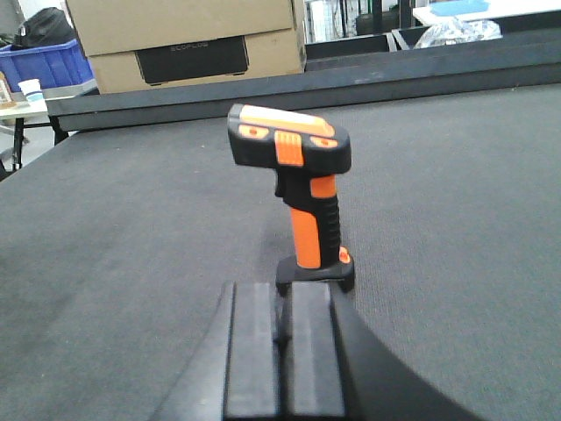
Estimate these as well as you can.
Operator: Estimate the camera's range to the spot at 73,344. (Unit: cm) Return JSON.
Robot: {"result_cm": 41.4}
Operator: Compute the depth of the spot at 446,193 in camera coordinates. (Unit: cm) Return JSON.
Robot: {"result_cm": 55.3}
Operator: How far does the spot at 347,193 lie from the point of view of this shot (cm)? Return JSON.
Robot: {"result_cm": 59.4}
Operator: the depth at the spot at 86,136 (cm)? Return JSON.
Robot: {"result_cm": 103.9}
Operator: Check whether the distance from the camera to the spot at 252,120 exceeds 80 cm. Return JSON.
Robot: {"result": false}
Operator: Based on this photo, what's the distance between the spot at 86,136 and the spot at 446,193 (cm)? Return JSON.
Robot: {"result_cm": 84.1}
